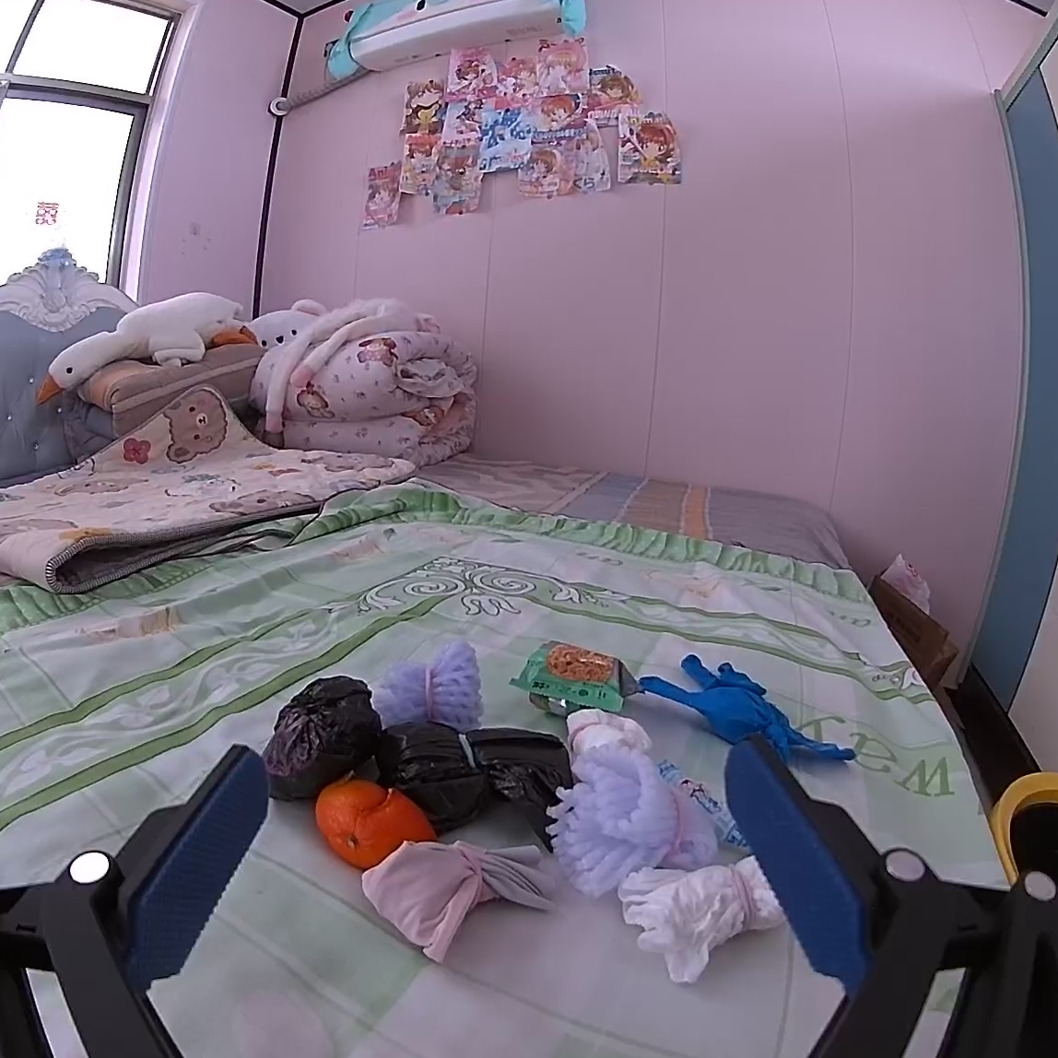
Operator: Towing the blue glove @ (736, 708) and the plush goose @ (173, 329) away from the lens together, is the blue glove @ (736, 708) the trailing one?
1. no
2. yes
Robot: 2.
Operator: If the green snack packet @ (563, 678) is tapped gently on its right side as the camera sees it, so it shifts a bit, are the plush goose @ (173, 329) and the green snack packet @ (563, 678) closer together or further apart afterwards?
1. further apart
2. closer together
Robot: 2.
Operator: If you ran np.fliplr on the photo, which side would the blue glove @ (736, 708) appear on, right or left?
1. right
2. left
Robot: 2.
